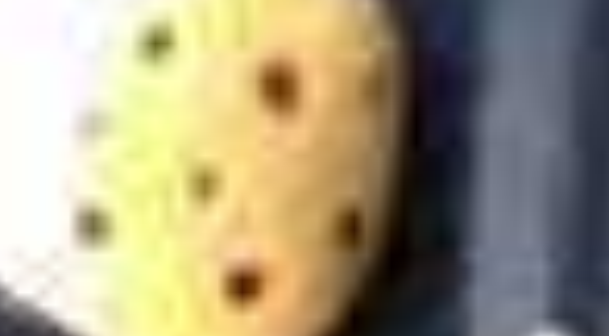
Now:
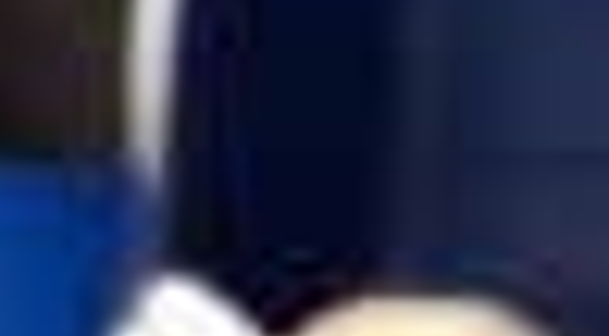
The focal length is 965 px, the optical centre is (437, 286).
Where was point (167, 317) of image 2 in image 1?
out of view
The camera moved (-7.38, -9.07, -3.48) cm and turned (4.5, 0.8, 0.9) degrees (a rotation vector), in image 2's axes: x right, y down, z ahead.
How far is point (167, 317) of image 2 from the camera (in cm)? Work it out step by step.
In image 1: out of view, so can't triangulate
Estimated depth: about 26.8 cm
